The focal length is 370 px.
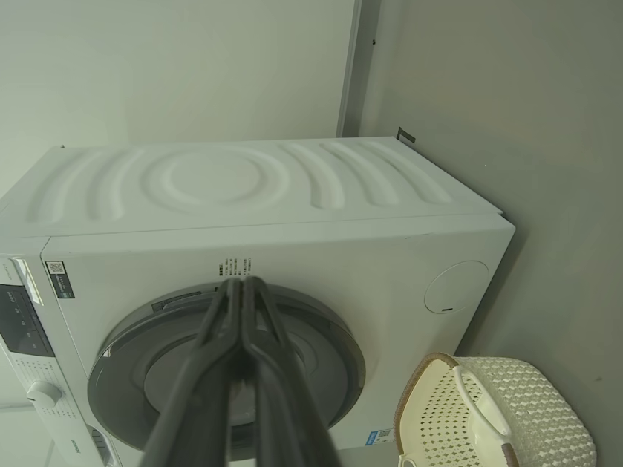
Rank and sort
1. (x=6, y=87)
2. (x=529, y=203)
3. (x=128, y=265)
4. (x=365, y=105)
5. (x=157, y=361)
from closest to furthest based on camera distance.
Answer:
(x=128, y=265)
(x=157, y=361)
(x=529, y=203)
(x=6, y=87)
(x=365, y=105)

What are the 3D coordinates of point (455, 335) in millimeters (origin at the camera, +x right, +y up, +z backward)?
(246, -177, -682)

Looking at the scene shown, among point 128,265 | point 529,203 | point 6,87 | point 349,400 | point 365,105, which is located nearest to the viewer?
point 128,265

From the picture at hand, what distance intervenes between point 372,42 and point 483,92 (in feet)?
1.515

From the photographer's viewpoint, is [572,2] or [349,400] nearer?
[572,2]

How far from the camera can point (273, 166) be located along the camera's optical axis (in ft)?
2.210

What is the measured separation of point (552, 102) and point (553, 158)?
0.248ft

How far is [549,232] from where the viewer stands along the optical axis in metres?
0.562

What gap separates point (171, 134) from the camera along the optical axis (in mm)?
956

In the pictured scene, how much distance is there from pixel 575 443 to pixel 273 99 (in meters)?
0.899

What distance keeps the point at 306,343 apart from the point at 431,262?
8.64 inches

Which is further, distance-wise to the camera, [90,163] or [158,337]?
[90,163]

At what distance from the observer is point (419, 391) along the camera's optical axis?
66.2 centimetres

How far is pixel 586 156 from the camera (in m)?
0.508

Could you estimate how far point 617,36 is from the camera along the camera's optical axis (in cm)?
46.4

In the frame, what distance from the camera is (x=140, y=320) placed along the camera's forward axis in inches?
18.49

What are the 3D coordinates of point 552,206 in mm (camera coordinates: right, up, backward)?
(325, 37, -557)

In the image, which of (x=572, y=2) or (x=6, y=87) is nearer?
(x=572, y=2)

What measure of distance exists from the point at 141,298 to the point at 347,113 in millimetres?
789

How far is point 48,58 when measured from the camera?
79.0 centimetres

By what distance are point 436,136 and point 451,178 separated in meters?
0.135

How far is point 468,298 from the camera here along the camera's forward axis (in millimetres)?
635

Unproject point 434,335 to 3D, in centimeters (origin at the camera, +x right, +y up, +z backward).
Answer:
(20.8, -17.7, -66.9)
